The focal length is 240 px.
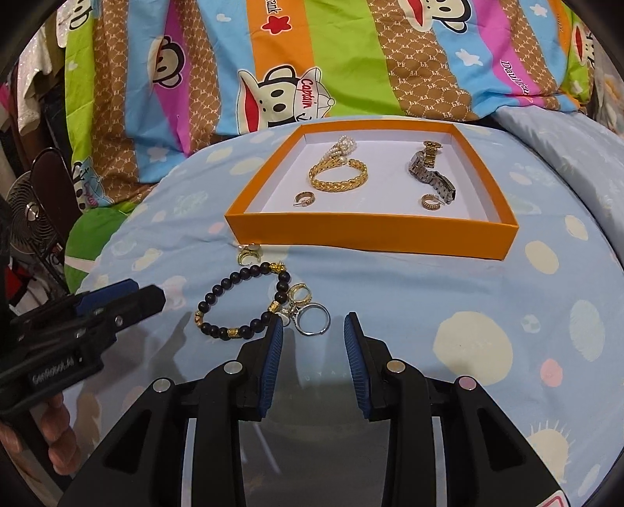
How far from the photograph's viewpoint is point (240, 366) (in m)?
0.08

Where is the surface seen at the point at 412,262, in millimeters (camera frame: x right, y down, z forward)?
(65, 0, 149)

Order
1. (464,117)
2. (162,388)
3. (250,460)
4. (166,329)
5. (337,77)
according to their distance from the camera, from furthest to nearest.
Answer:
(337,77) > (464,117) > (166,329) > (250,460) > (162,388)

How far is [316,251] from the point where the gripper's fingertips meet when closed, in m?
0.06

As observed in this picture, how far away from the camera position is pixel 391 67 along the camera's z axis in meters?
0.35

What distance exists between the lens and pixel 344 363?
0.12 m

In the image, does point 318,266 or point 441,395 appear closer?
point 441,395

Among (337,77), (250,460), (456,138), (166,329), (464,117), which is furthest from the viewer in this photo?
(337,77)

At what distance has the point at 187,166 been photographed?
0.39 m

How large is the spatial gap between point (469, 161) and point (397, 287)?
17.1cm

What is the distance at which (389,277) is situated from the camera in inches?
5.71

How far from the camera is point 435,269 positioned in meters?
0.14

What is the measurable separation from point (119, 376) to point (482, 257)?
28.9 centimetres

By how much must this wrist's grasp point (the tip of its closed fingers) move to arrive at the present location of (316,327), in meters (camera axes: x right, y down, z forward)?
(0.001, 0.001, 0.005)

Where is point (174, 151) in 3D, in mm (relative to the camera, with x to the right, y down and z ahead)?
(-385, -310, 539)

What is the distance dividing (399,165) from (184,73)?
0.67 meters

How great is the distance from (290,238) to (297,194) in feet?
0.22

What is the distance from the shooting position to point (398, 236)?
0.480 feet

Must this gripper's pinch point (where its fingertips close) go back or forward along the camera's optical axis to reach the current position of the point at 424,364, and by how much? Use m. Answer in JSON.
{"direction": "back", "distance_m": 0.023}

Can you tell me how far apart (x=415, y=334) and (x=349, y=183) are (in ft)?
0.49

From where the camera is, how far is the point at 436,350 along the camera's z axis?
10.9 centimetres

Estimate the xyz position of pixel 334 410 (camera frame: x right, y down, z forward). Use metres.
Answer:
(0.010, 0.072, 0.101)

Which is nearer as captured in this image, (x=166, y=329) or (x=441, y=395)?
(x=441, y=395)

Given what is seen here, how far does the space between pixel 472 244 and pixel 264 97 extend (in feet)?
1.55

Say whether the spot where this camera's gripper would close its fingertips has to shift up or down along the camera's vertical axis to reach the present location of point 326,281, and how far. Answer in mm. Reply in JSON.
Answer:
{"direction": "up", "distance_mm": 24}

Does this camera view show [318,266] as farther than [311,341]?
Yes

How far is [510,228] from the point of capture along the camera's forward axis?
113mm
